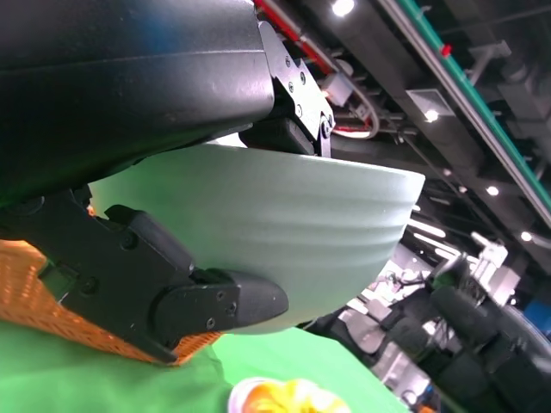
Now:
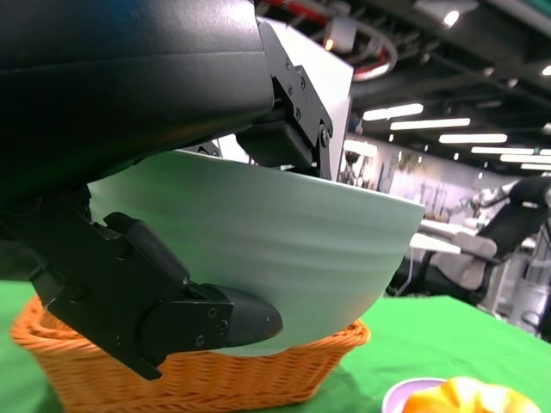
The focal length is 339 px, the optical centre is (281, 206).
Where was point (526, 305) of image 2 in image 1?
[409, 384]
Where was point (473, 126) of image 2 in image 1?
[421, 214]
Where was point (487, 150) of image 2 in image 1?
[426, 239]
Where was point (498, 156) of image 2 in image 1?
[434, 248]
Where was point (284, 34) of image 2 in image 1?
hidden
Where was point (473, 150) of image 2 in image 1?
[415, 234]
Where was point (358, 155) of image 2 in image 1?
hidden
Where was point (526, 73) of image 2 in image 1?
[474, 186]
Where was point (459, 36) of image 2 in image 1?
[433, 134]
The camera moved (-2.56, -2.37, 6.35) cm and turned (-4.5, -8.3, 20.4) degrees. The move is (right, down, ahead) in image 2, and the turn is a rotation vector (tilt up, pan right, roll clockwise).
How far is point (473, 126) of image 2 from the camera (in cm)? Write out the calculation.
In image 1: (421, 214)
Lens distortion: small
Without the rotation = (421, 214) rotated by (4.5, 8.3, -20.4) degrees = (471, 125)
Disparity in x = 471 - 473 = -2 px, too small to triangulate
Estimated depth ≈ 523.1 cm
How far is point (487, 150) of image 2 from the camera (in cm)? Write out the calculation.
In image 1: (426, 239)
Lens distortion: small
Without the rotation = (426, 239) rotated by (4.5, 8.3, -20.4) degrees = (486, 148)
Disparity in y = 148 - 150 = -2 px, too small to triangulate
Estimated depth ≈ 525.4 cm
